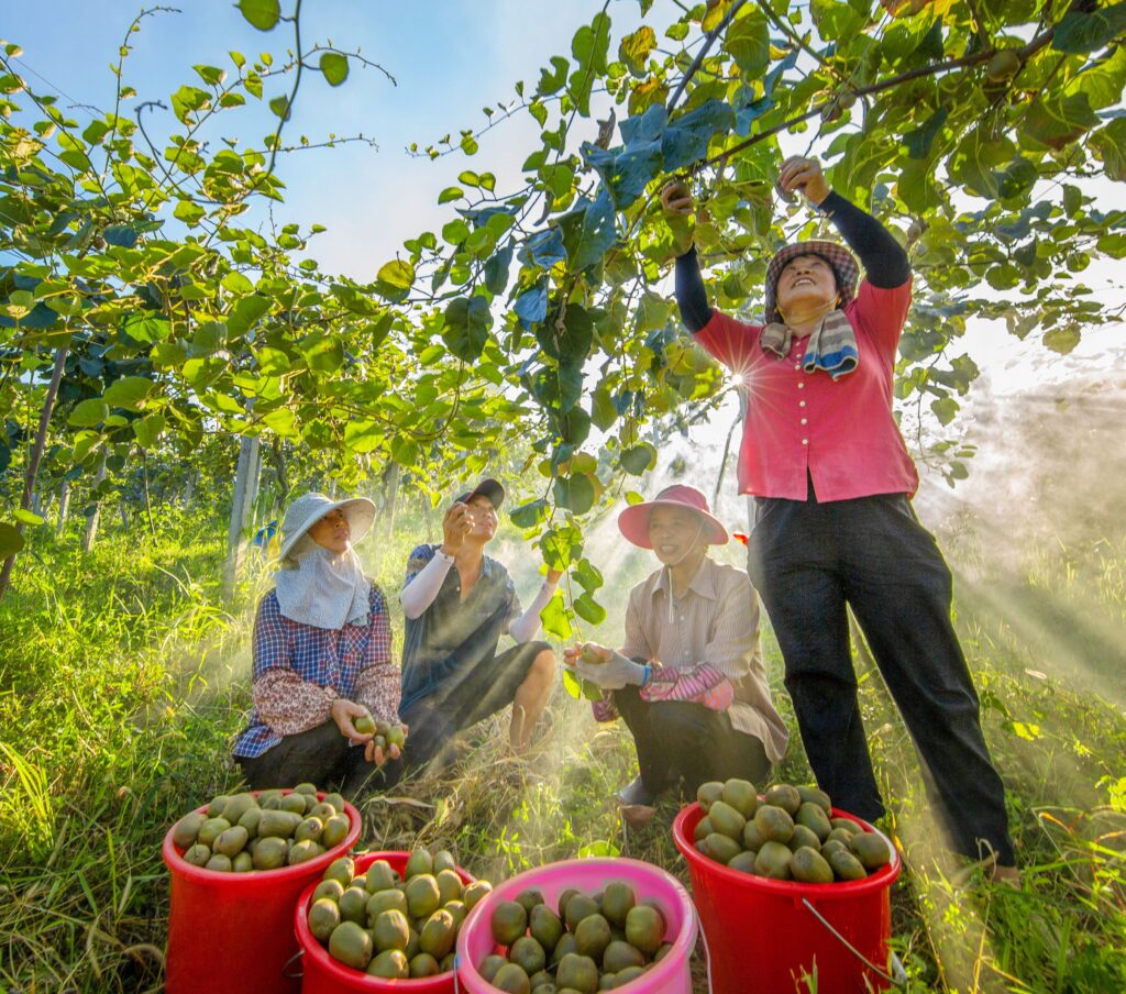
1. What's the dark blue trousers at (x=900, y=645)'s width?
1.2 feet
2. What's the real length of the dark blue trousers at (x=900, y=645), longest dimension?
2.7 feet
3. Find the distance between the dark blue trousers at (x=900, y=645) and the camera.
5.0 feet
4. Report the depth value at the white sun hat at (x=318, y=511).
7.2 feet
